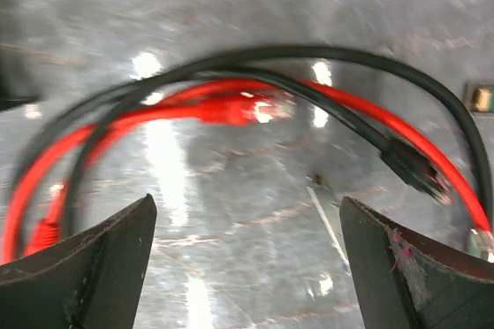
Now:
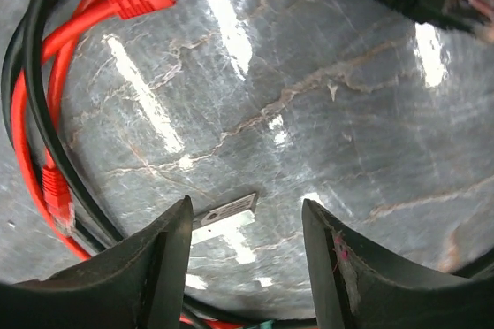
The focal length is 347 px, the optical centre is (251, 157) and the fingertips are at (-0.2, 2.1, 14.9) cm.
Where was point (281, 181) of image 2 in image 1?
[271, 272]
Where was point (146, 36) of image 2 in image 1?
[205, 136]
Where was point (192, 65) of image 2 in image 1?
[232, 167]
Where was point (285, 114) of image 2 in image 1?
[293, 219]
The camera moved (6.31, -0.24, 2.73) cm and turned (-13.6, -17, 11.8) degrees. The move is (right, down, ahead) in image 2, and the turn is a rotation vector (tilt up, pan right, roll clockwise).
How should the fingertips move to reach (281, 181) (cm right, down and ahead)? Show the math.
Match in image 1: (271, 272)
Lens distortion: small
Without the rotation = (271, 272) rotated by (13.6, 17, -11.8) degrees = (391, 173)
Parallax in x = 391 - 281 = 110 px
Pixels from centre = 391 - 251 = 140 px
Depth = (focal length * move right - pixels from centre * move ahead) / parallax = (347 * 6.31 - 140 * 2.73) / 110 = (2189.57 - 382.2) / 110 = 1807.37 / 110 = 16.4 cm
Right of the camera = (x - centre x) * depth / focal length = (281 - 251) * 16.4 / 347 = 1.4 cm
Down from the camera = (y - centre y) * depth / focal length = (181 - 157) * 16.4 / 347 = 1.1 cm
Offset = (right, down, depth) - fingertips = (1.4, 1.1, 16.4) - (-0.2, 2.1, 14.9) = (1.6, -1.0, 1.5) cm
Between the fingers? no
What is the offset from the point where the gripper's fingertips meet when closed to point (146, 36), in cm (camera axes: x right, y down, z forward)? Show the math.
Match in image 1: (205, 136)
Lens distortion: small
Without the rotation = (205, 136) rotated by (13.6, 17, -11.8) degrees = (296, 50)
Parallax in x = 296 - 146 = 150 px
Pixels from centre = 296 - 251 = 45 px
Depth = (focal length * move right - pixels from centre * move ahead) / parallax = (347 * 6.31 - 45 * 2.73) / 150 = (2189.57 - 122.85) / 150 = 2066.72 / 150 = 13.8 cm
Right of the camera = (x - centre x) * depth / focal length = (146 - 251) * 13.8 / 347 = -4.2 cm
Down from the camera = (y - centre y) * depth / focal length = (36 - 157) * 13.8 / 347 = -4.8 cm
Offset = (right, down, depth) - fingertips = (-4.2, -4.8, 13.8) - (-0.2, 2.1, 14.9) = (-4.0, -6.9, -1.1) cm
Between the fingers? no
